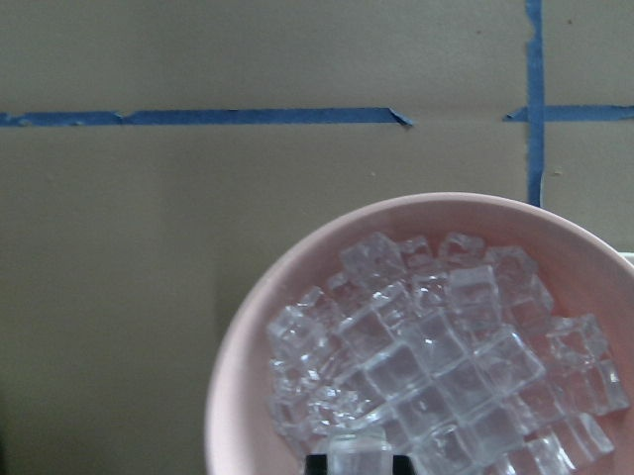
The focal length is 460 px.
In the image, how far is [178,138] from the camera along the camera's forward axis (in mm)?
306

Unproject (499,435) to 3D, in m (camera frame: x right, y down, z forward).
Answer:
(0.085, 0.094, 0.215)

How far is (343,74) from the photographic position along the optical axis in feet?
0.98

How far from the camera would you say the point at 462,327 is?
221 mm

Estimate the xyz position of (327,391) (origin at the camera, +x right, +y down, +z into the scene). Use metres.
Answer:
(0.005, 0.078, 0.230)

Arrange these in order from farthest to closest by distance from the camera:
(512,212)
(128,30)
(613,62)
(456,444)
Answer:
(128,30) → (613,62) → (456,444) → (512,212)

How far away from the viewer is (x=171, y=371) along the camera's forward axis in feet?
0.98

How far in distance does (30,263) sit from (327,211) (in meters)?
0.21

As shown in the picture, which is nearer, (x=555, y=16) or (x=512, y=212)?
(x=512, y=212)

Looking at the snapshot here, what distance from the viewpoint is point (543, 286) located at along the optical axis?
22.5 cm

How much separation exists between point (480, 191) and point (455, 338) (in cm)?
10.9

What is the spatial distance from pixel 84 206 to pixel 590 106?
0.33 m

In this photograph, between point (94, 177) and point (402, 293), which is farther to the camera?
point (94, 177)

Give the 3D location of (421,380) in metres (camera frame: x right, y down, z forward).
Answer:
(0.049, 0.069, 0.219)

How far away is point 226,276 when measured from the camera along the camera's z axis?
299 mm

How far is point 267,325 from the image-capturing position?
223 millimetres

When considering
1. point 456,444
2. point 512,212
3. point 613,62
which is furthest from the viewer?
point 613,62

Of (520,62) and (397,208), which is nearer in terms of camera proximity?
(397,208)

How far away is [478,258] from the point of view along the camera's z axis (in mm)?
226

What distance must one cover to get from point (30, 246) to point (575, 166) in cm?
36.0

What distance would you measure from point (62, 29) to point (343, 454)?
1.085 ft

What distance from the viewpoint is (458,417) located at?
21.6 centimetres
